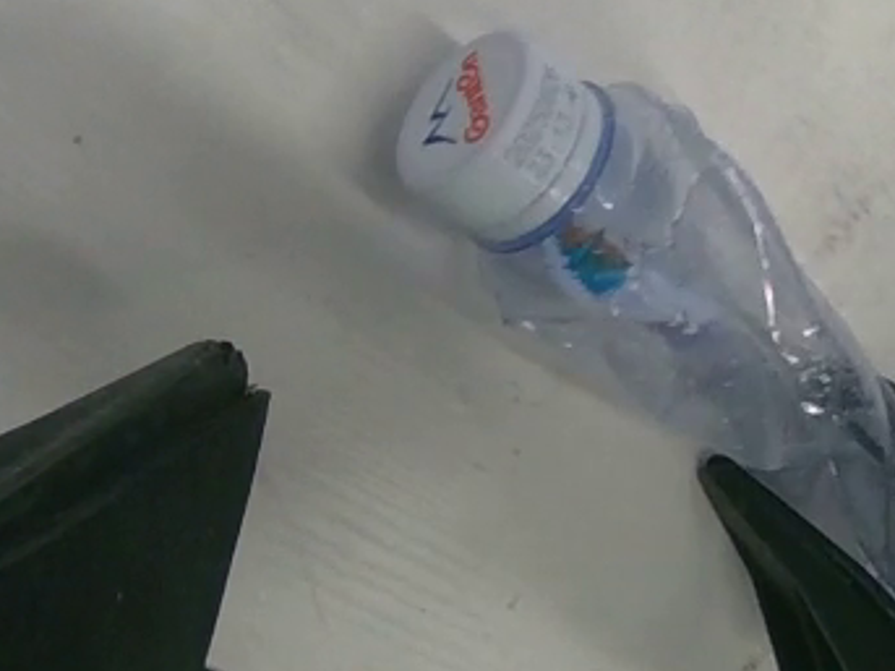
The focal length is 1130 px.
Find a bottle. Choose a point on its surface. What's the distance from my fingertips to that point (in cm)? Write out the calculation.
Where the fingertips would meet: pixel (578, 369), depth ~ 14.9 cm
Bottle: pixel (669, 291), depth ~ 22.5 cm
Ahead = object depth - fingertip depth = 22.5 - 14.9 = 7.6 cm
Right of the fingertips ~ 1.5 cm
Down from the fingertips ~ -0.7 cm
Total distance = sqrt(ahead**2 + right**2 + down**2) = sqrt(7.6**2 + 1.5**2 + (-0.7)**2) = 7.8 cm
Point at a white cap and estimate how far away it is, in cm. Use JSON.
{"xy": [497, 137], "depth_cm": 18.8}
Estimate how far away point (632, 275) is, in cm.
21.7
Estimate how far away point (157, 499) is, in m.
0.12
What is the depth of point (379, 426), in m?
0.23
